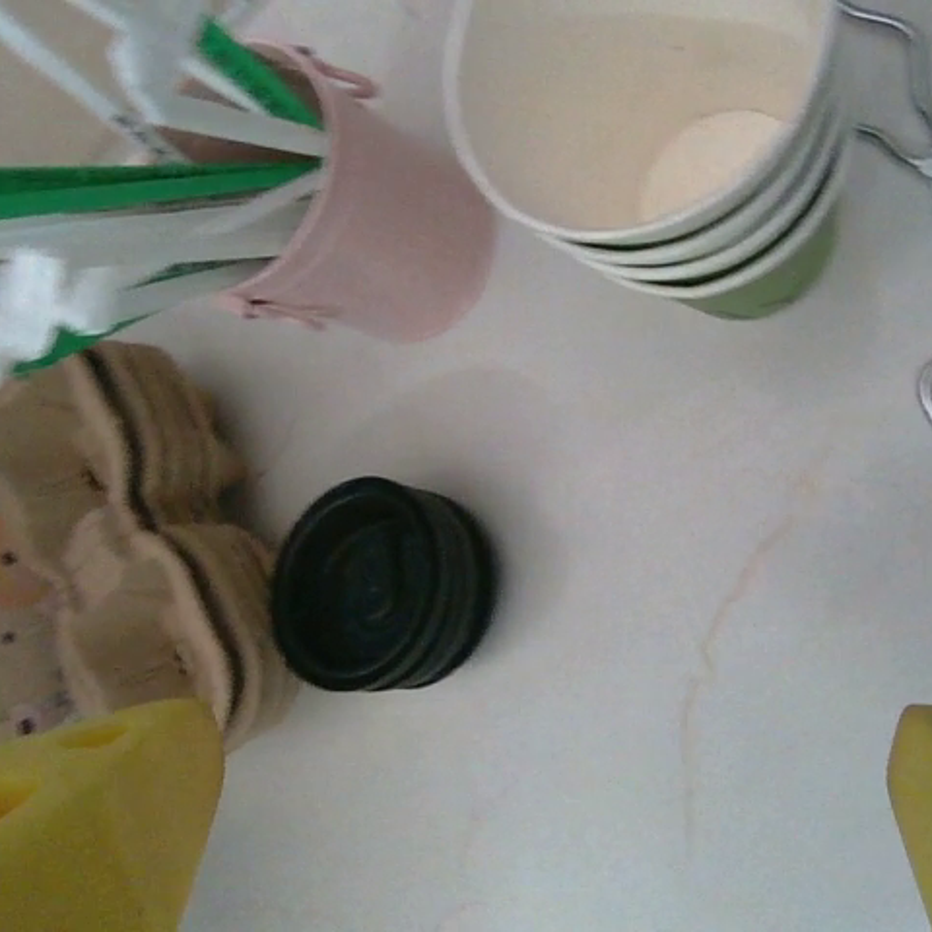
### Would shifting the lids a little to the left in the picture bring it closer to the cups there?
no

### If someone blew on the cups from the side facing away from the middle of the photo, which way would it drift in the image, right or left?
left

